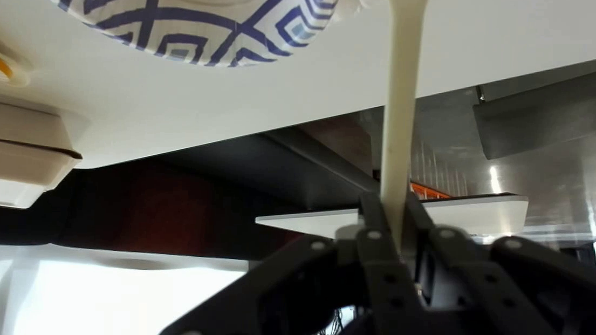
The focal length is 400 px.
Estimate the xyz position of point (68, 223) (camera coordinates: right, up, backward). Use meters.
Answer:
(-0.666, -0.162, -1.173)

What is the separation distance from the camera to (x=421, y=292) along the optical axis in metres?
0.13

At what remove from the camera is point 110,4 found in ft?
0.75

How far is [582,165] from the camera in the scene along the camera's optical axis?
3.10 meters

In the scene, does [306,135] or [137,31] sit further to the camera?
[306,135]

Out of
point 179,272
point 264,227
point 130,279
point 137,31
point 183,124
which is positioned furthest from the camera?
point 264,227

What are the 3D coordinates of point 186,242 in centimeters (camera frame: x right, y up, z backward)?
(-43.7, -29.5, -156.3)

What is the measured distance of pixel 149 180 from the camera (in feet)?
4.60

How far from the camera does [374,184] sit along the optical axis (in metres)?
2.06

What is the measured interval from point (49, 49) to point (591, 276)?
0.36 m

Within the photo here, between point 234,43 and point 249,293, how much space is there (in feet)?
0.62

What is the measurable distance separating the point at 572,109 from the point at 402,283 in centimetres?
127.6

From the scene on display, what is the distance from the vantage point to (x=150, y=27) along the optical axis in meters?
0.24

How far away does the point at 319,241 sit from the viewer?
0.397 feet

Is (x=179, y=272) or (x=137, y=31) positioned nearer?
(x=137, y=31)

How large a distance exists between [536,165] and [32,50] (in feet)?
11.45

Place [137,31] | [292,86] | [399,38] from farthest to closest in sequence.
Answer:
1. [292,86]
2. [137,31]
3. [399,38]

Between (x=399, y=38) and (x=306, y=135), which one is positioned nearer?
(x=399, y=38)

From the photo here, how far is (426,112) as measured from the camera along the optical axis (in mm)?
2167

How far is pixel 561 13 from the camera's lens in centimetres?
25.7

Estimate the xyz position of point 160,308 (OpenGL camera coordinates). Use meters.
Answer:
(-0.564, -0.581, -1.633)

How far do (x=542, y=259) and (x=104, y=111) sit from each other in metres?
0.43

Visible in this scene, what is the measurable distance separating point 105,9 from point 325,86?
18.9 cm
